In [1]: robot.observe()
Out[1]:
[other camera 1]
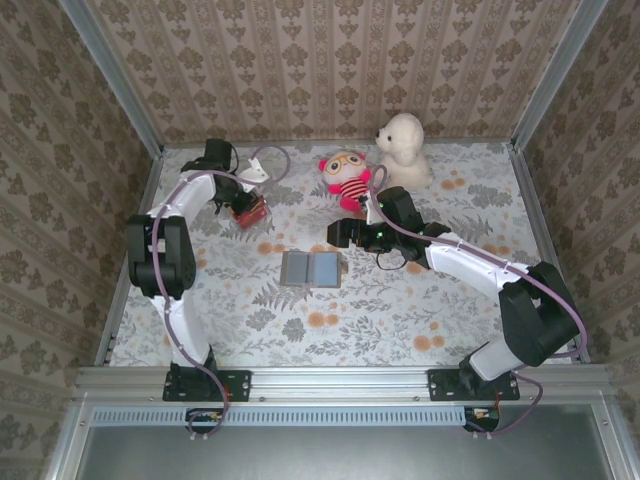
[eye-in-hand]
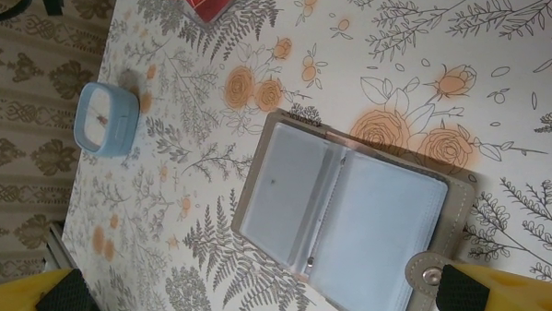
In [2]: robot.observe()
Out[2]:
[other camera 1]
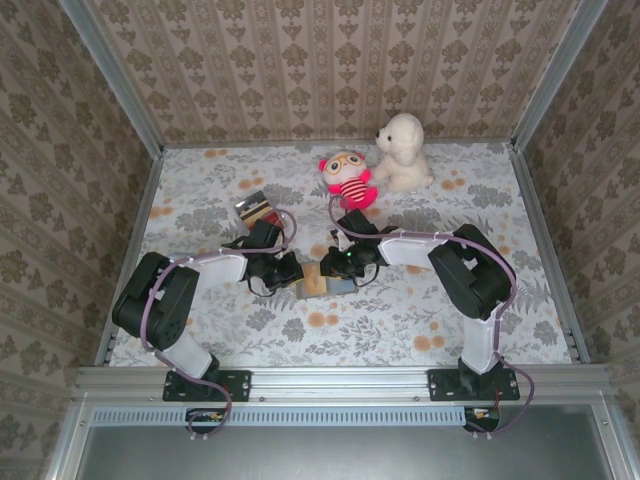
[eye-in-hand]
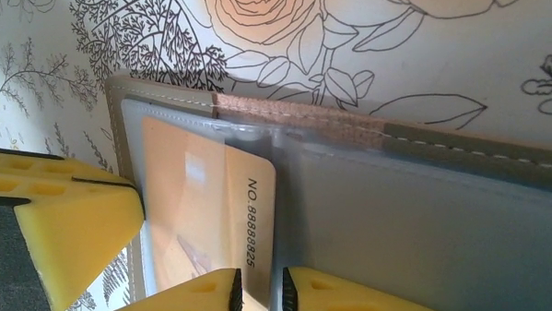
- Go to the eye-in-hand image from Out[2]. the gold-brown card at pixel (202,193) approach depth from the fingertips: 25 millimeters
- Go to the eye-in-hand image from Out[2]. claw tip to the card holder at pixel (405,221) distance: 40 millimeters
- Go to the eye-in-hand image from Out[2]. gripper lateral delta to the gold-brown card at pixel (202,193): 19 millimeters left
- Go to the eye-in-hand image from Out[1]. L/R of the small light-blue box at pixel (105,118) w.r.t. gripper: left
